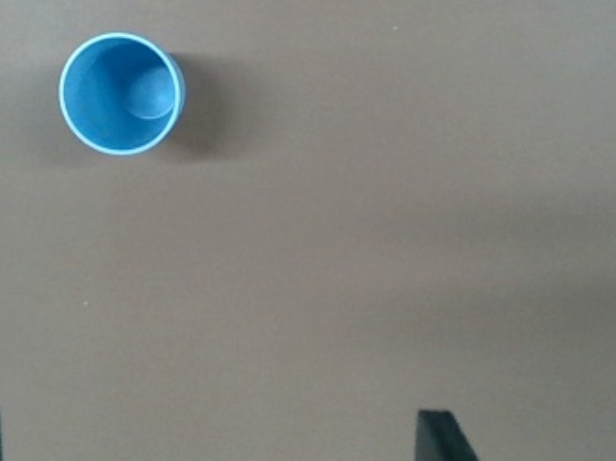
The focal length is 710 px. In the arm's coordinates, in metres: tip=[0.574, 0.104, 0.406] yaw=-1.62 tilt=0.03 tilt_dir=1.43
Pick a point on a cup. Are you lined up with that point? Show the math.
Cup: at (121, 86)
Where the gripper would land: (260, 187)
Error right in the picture ≈ -0.108 m
Error up in the picture ≈ 0.082 m
Picture right, in the arm's axes = (cos(yaw), sin(yaw)) = (cos(-1.62), sin(-1.62)) = (-0.049, -0.999)
Picture up, in the arm's axes = (-sin(yaw), cos(yaw)) = (0.999, -0.049)
Move = error right · picture right + error up · picture up = -0.108 · (-0.049, -0.999) + 0.082 · (0.999, -0.049) = (0.087, 0.104) m
Target = tip + move = (0.574, 0.104) + (0.087, 0.104) = (0.661, 0.208) m
Distance to move = √(0.087² + 0.104²) = 0.136 m
Lined up (within 0.02 m)? 0.136 ≥ 0.02, so no
